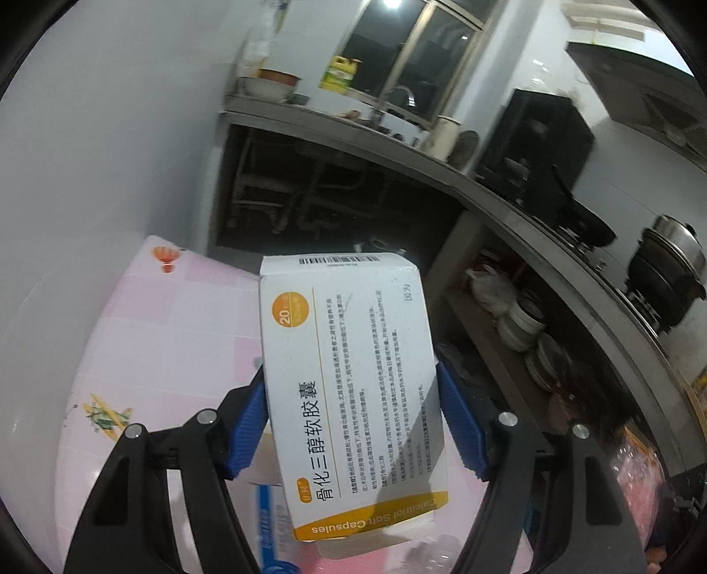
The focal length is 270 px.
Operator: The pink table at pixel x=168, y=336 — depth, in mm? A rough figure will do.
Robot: 303 millimetres.
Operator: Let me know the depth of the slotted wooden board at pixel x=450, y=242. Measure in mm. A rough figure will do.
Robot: No slotted wooden board visible.
